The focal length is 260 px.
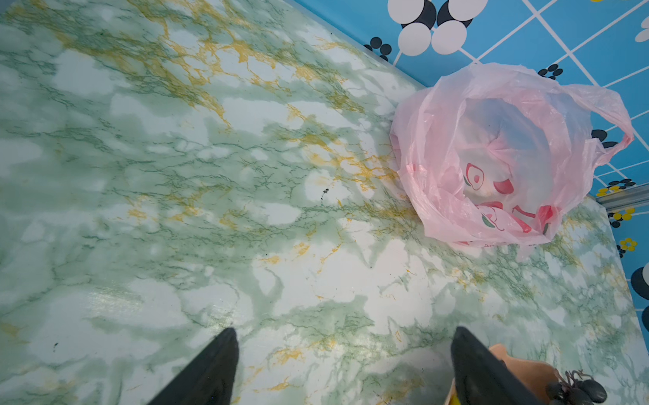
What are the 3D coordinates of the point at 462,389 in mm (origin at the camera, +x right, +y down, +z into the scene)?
(46, 58, 86)

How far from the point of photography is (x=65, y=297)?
20.7 cm

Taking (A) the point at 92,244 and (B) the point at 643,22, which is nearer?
(A) the point at 92,244

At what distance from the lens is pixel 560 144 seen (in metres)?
0.395

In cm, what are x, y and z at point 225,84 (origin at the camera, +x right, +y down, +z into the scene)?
(-11.2, -12.8, 30.5)

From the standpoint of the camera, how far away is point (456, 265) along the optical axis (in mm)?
367

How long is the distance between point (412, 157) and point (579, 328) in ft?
1.550

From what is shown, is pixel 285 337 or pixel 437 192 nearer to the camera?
pixel 285 337

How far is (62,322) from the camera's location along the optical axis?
0.203m

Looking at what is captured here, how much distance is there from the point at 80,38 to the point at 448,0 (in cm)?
45.5

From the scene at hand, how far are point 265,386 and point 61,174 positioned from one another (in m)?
0.233

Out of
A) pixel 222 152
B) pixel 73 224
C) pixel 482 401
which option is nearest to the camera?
pixel 482 401

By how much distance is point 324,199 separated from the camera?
31.3 centimetres

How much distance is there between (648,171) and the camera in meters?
0.564

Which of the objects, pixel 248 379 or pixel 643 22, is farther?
pixel 643 22

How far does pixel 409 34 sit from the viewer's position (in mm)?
424

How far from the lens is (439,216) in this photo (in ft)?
0.938

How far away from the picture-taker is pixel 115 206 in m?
0.233

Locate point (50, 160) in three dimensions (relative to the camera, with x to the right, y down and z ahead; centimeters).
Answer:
(-21.8, -3.2, 22.5)

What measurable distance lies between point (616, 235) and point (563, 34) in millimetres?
597

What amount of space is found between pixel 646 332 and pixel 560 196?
488 millimetres

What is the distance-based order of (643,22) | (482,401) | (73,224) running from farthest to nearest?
1. (643,22)
2. (73,224)
3. (482,401)

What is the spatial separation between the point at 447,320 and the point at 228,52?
1.368 feet
